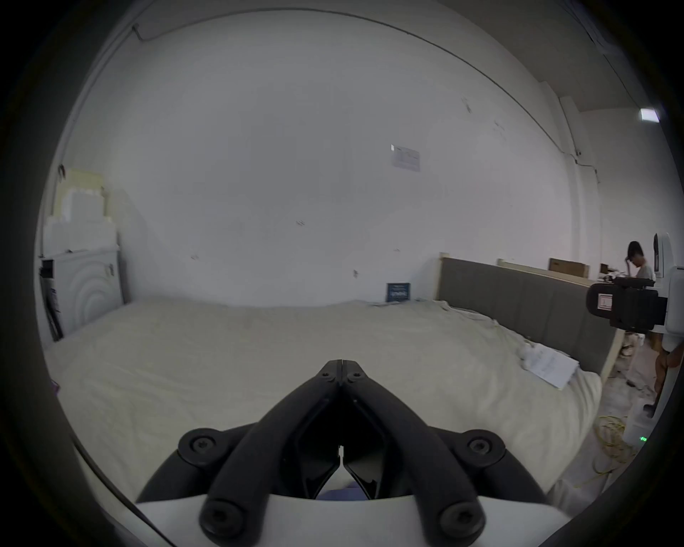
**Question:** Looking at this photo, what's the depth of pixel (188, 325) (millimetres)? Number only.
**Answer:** 739

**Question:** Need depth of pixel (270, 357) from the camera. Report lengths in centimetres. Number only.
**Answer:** 61.3

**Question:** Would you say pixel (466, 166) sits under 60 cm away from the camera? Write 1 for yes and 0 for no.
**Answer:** 0

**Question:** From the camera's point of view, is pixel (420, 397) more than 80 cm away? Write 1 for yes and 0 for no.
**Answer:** 0

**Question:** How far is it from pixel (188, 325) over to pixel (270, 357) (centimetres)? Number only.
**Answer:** 49.1

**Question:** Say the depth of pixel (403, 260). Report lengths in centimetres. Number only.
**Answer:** 128.0

